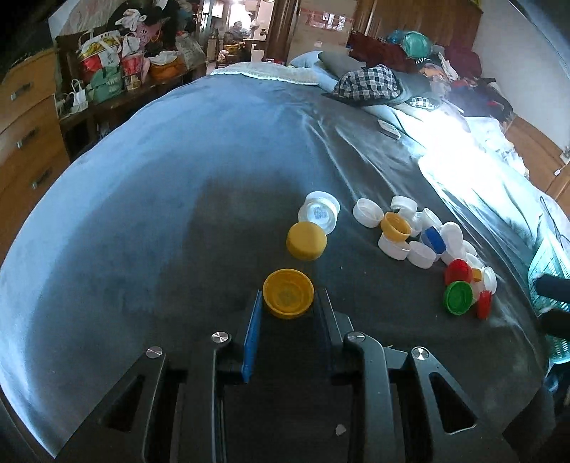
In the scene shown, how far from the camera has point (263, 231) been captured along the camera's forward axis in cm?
16.6

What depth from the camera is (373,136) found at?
0.408m

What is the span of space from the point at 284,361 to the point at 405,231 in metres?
0.149

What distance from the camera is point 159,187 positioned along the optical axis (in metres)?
0.176

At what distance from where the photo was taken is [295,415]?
0.285 ft

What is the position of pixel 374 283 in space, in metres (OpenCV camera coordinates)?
(0.067, 0.032, 0.153)

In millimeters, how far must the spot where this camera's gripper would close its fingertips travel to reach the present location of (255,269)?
28

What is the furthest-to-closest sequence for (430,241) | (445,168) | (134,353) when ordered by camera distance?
(445,168)
(430,241)
(134,353)

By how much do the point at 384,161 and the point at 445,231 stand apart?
0.179 meters

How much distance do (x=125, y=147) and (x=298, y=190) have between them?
0.236m

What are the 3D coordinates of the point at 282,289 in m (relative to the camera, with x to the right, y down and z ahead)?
(-0.002, 0.028, 0.123)

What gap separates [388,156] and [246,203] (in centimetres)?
30.5

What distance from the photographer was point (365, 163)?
296 mm

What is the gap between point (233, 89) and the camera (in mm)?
436

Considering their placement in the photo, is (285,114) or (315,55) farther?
(315,55)

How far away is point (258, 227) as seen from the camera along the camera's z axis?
0.550 ft

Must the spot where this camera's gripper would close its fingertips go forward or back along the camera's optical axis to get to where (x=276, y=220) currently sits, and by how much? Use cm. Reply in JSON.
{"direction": "forward", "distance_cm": 4.5}

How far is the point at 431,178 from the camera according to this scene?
0.344m

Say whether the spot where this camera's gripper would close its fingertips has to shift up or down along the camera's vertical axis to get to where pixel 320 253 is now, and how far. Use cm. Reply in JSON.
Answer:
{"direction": "up", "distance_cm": 2.6}

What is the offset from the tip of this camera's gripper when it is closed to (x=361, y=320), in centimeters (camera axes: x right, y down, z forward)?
(5.0, 1.7, 0.1)

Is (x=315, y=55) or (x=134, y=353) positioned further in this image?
(x=315, y=55)

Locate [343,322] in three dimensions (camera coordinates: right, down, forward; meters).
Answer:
(0.026, 0.036, 0.090)

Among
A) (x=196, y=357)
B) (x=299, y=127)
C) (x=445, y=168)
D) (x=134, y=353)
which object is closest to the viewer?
(x=196, y=357)

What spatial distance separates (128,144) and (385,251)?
331 mm

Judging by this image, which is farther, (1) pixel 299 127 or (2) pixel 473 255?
(1) pixel 299 127

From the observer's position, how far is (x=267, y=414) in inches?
3.37

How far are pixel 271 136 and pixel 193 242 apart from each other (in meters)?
0.205
